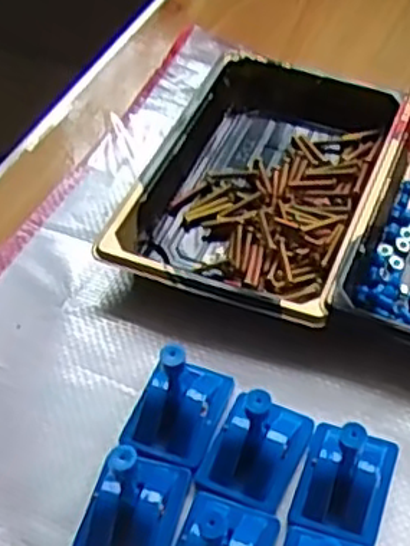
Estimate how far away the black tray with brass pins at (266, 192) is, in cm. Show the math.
Endpoints: (290, 67), (207, 298)
Physical span ≈ 12.2 cm
Span in pixels = √((290 - 207)² + (298 - 67)²) = 245 px
Focal length ≈ 810 px
Distance from the camera = focal length · physical span / span in pixels = 810 · 12.2 / 245 = 40.3 cm
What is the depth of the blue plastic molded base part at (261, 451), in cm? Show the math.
Endpoints: (268, 393), (219, 495)
Physical span ≈ 4.3 cm
Span in pixels = √((268 - 219)² + (495 - 393)²) = 113 px
Distance from the camera = focal length · physical span / span in pixels = 810 · 4.3 / 113 = 30.8 cm
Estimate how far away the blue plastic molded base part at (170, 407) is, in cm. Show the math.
Endpoints: (184, 349), (137, 450)
Physical span ≈ 4.4 cm
Span in pixels = √((184 - 137)² + (450 - 349)²) = 111 px
Distance from the camera = focal length · physical span / span in pixels = 810 · 4.4 / 111 = 32.1 cm
